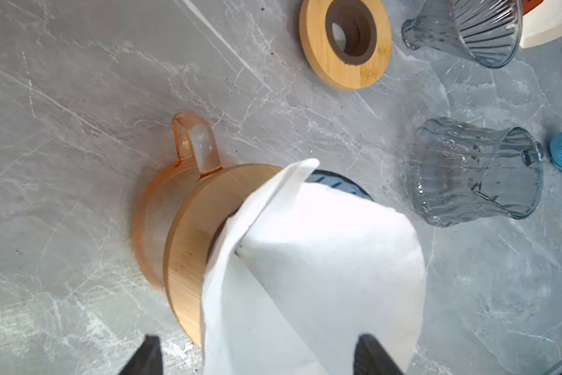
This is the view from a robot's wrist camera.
[request] If the arm must grab whichever item is horizontally nearer the left edge of the image, which does it take, the coffee filter at <316, 280> or the amber jug at <154, 225>?
[reply] The amber jug
[request] To make 'the amber jug at <154, 225> is ___ the camera than the coffee filter at <316, 280>' false, which would you put in the blank, closer to or farther from?
[reply] Closer to
[request] If you packed items into a bag while scanning the picture left to right, would the coffee filter at <316, 280> go in after the amber jug at <154, 225>?
[reply] Yes
[request] Suppose a depth-based mist overlay is applied to the picture. Which of the amber jug at <154, 225> or the coffee filter at <316, 280> would be hidden less by the mist?
[reply] The coffee filter
